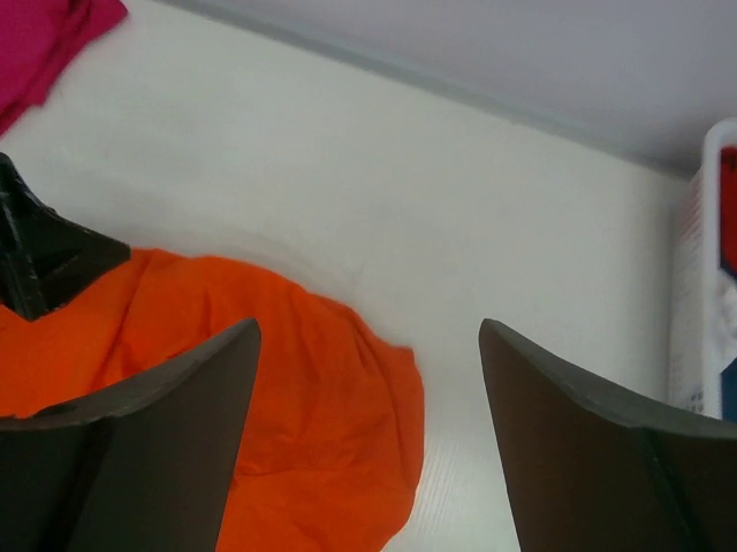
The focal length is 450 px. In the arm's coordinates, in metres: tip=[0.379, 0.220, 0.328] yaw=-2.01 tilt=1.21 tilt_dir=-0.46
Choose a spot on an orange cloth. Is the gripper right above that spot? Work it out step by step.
Orange cloth: at (328, 466)
Going straight down, the gripper lands at: (360, 399)
Gap right in the image ≈ -0.029 m
Gap up in the image ≈ -0.060 m
Image right, in the arm's axes = (cos(yaw), sin(yaw)) = (cos(-2.01), sin(-2.01)) = (-0.425, -0.905)
Image up, in the arm's axes = (-sin(yaw), cos(yaw)) = (0.905, -0.425)
Move = gap right * image right + gap up * image up = -0.029 * (-0.425, -0.905) + (-0.060) * (0.905, -0.425) = (-0.042, 0.052) m
New position = tip + move = (0.379, 0.220) + (-0.042, 0.052) = (0.337, 0.272) m
Length of the move = sqrt((-0.042)^2 + 0.052^2) = 0.067 m
Lined up (within 0.02 m)? 0.067 >= 0.02, so no
